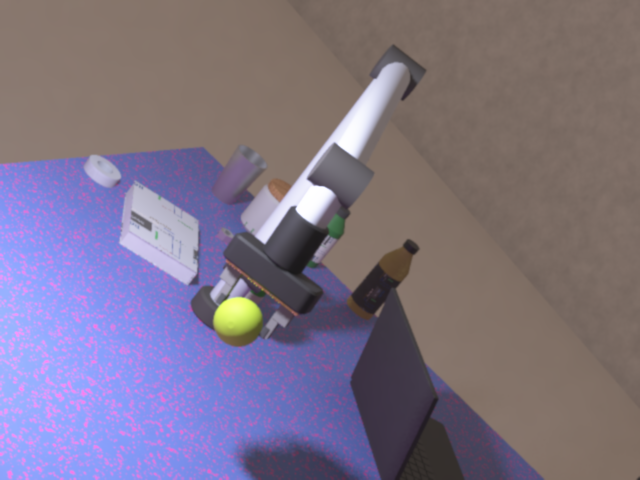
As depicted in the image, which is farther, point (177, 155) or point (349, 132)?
point (177, 155)

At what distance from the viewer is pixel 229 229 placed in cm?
305.6

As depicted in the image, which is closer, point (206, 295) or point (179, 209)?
point (206, 295)

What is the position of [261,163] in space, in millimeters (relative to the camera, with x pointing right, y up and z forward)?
(-110, 143, 3153)

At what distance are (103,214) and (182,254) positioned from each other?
145mm

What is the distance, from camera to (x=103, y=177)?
2841 millimetres

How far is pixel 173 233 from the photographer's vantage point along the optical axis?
2806 millimetres

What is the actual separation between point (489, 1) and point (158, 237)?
4.50 m

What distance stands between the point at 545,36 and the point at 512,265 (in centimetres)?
94.6

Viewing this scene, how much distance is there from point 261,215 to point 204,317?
44.9cm

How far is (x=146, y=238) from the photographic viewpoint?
272.1 cm

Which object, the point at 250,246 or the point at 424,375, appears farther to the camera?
the point at 424,375

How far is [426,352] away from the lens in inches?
211.83

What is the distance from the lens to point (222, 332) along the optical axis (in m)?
2.26

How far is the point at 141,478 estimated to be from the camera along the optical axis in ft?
7.21

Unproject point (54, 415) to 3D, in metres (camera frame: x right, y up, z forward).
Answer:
(-0.344, -0.228, 2.183)

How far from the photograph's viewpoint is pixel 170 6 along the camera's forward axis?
21.380ft

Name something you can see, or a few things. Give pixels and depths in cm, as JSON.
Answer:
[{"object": "book", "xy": [160, 233], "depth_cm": 277.2}, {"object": "bottle", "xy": [382, 280], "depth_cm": 310.0}]
